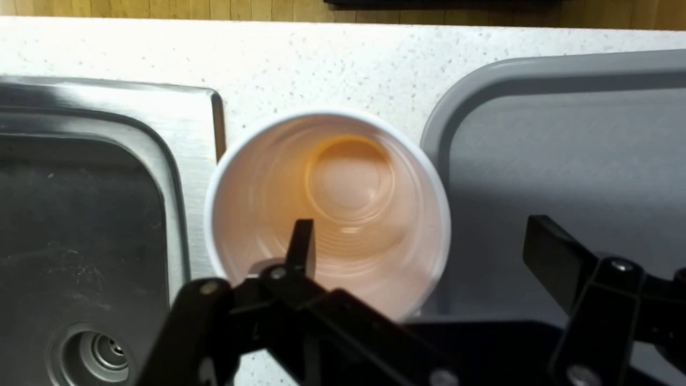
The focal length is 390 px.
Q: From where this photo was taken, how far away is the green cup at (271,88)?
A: I can't see the green cup here.
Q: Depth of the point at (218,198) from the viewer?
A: I'd say 14.9 centimetres.
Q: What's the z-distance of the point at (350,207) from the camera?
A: The camera is 26.3 centimetres from the point at (350,207).
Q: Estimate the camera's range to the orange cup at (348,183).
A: I'd estimate 26.1 centimetres.
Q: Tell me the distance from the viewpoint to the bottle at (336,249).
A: I can't answer that: there isn't a bottle in the photo.
